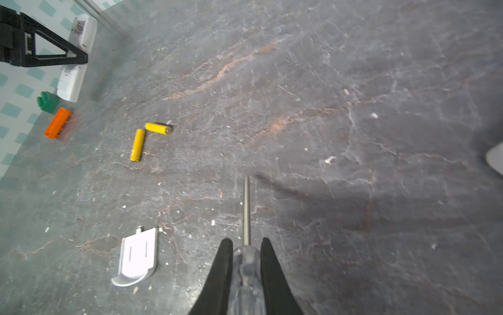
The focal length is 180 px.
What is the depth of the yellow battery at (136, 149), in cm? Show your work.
Physical span ≈ 4.2 cm
Edges: (134, 161), (142, 129)
Span in pixels = √((142 − 134)² + (161 − 129)²) = 33 px
Distance = focal length × physical span / span in pixels = 180 × 4.2 / 33 = 22.9 cm
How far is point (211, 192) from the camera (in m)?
0.174
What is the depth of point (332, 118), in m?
0.151
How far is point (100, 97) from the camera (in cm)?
35.5
